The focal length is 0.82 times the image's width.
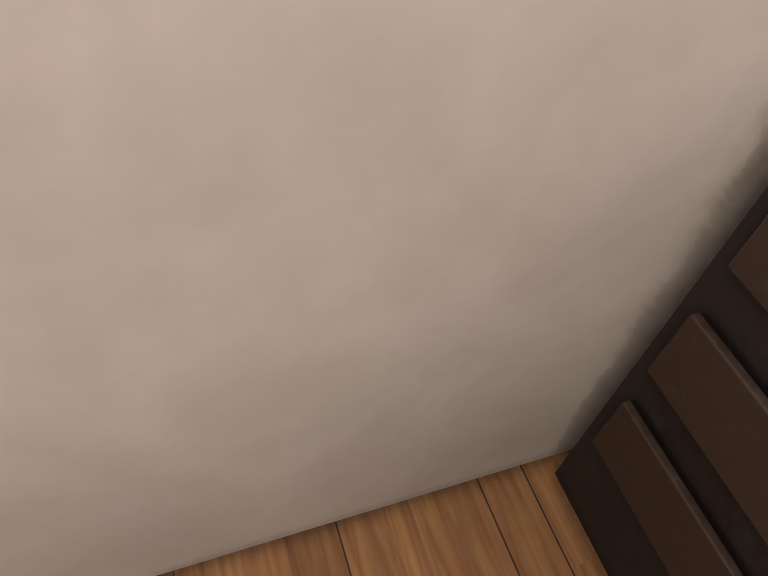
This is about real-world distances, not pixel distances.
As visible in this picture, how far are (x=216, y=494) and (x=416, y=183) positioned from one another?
792mm

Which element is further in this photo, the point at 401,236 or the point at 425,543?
the point at 425,543

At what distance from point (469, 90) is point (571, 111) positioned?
0.15 m

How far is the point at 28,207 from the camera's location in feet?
1.96

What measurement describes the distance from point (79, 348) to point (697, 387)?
97.3 centimetres

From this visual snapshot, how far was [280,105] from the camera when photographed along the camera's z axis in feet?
1.98

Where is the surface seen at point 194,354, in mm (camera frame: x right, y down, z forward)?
(-258, 90, 857)

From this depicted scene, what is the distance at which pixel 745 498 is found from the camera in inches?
40.71

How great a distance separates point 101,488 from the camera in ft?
3.45

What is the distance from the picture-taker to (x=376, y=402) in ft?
3.75

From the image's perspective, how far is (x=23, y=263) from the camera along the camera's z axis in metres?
0.65

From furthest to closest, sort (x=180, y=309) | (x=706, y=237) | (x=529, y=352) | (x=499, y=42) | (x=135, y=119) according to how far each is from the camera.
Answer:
(x=529, y=352), (x=706, y=237), (x=180, y=309), (x=499, y=42), (x=135, y=119)

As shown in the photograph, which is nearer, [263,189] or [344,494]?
[263,189]

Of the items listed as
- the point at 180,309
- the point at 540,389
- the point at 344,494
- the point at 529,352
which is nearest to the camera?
the point at 180,309

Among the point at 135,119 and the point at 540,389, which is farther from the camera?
the point at 540,389

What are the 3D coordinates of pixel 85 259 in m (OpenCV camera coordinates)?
(-0.317, -0.030, 0.669)

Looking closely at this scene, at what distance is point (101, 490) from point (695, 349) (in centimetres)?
103.3

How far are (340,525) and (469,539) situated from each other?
0.32 m

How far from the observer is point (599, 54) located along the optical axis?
686 mm

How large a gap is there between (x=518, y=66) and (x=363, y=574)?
1247 millimetres

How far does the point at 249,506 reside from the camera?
131.4 centimetres

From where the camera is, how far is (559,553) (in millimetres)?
1568

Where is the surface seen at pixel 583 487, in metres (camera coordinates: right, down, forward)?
(0.498, 0.498, 1.573)
